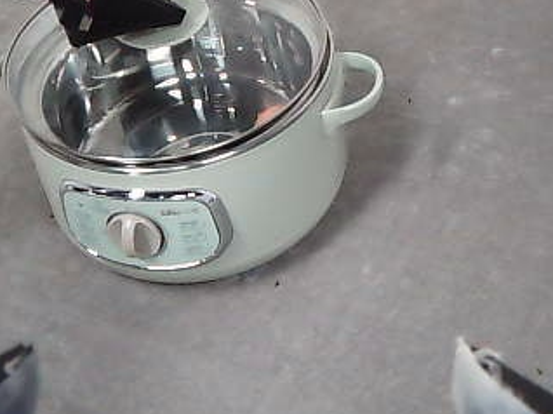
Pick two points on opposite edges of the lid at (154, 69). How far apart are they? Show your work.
Actual span ≈ 23.2 cm
Edge pixels: (24, 125), (312, 2)
Span in pixels = √((312 − 24)² + (125 − 2)²) = 313 px
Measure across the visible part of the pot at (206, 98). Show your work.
Actual span ≈ 23.0 cm
Edge pixels: (44, 185), (334, 51)
Span in pixels = √((334 − 44)² + (185 − 51)²) = 319 px
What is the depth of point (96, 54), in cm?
63.3
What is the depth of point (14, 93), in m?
0.579
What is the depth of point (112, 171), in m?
0.511
